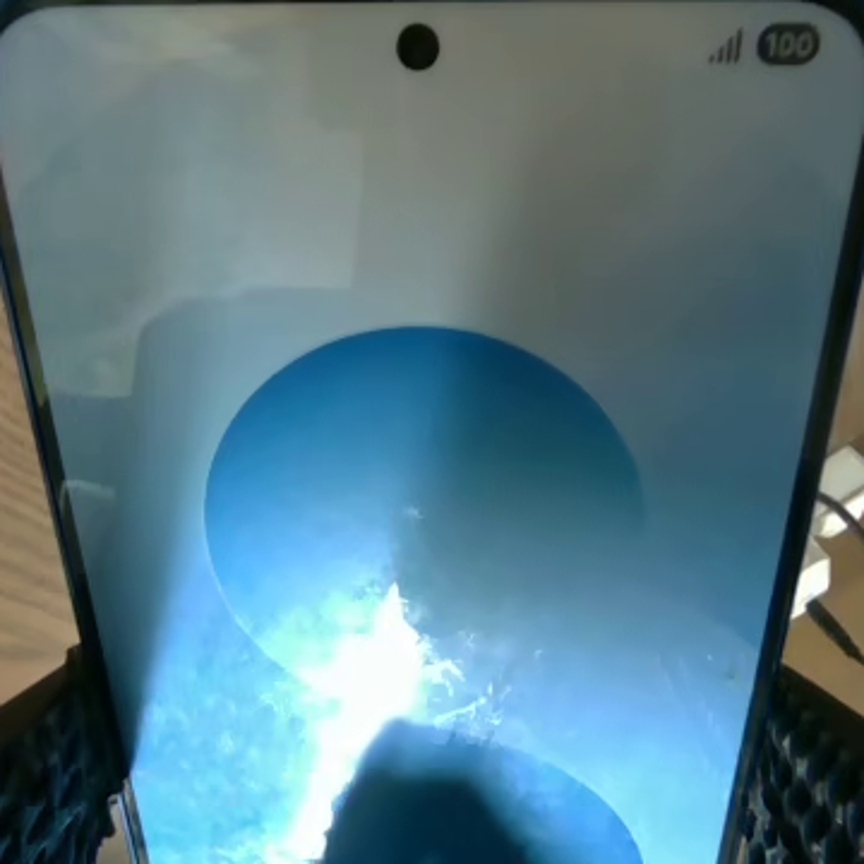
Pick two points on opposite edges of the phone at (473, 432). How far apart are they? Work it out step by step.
True span ≈ 7.7 cm
Endpoints: (37, 432), (829, 432)
Span in the image = 829 - 37 = 792 px
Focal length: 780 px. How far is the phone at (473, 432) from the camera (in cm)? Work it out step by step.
Distance from the camera = focal length · true span / span in the image = 780 · 7.7 / 792 = 7.6 cm
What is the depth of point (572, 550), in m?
0.080
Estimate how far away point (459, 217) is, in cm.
6.8
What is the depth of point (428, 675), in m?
0.086
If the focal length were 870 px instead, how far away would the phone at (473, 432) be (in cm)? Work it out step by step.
Distance from the camera = focal length · true span / span in the image = 870 · 7.7 / 792 = 8.5 cm
